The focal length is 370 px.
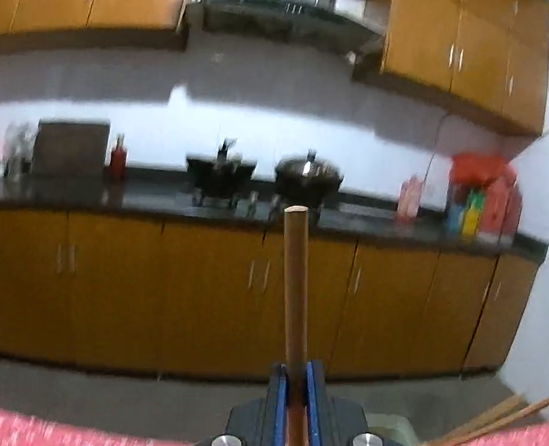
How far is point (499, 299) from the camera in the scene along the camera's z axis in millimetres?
1673

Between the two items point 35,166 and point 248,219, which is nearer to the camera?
point 248,219

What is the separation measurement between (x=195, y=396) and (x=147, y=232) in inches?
27.58

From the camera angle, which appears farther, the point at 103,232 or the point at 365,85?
the point at 365,85

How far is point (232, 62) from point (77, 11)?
2.719ft

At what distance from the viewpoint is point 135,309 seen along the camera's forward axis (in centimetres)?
135.4

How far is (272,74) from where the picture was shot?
1.822m

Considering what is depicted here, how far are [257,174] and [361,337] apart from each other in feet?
3.141

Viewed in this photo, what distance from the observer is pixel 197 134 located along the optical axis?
5.956 ft

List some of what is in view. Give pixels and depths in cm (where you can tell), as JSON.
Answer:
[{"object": "kitchen counter", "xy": [154, 198], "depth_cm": 144.2}, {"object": "upright chopstick", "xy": [296, 309]}]

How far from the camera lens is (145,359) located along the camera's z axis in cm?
140.8

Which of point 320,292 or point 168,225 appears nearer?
point 168,225

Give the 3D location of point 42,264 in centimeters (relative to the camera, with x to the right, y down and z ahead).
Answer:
(-90.9, 12.9, 124.6)

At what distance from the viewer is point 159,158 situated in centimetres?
180.2

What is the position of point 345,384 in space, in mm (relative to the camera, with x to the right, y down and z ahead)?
(338, 768, 1635)

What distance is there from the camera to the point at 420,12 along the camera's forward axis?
1.505 m

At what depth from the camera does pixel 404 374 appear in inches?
65.82

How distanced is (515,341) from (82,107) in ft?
8.941
